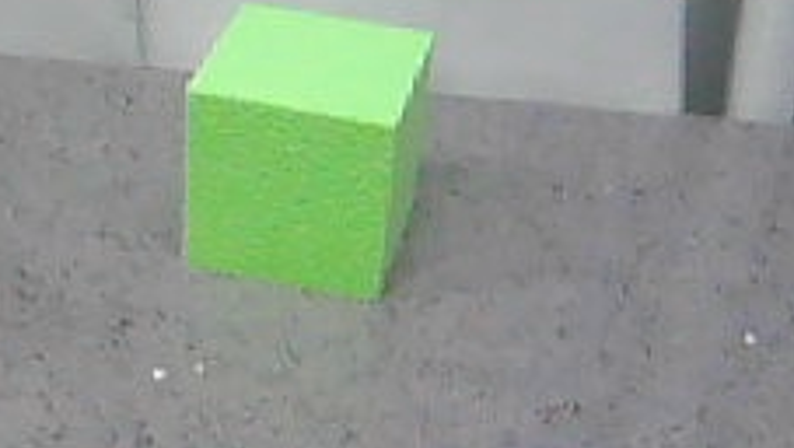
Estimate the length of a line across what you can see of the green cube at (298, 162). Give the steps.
Real span ≈ 8.2 cm
Opposite edges: (278, 280), (324, 15)
Span in the image = √((324 - 278)² + (280 - 15)²) = 269 px
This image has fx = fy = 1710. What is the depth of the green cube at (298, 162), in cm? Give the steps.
Depth = focal length × real span / span in the image = 1710 × 8.2 / 269 = 52.1 cm
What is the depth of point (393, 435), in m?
0.459
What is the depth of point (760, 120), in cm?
62.5
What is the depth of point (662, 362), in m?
0.496
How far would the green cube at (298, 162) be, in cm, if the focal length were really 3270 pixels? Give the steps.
Depth = focal length × real span / span in the image = 3270 × 8.2 / 269 = 99.7 cm
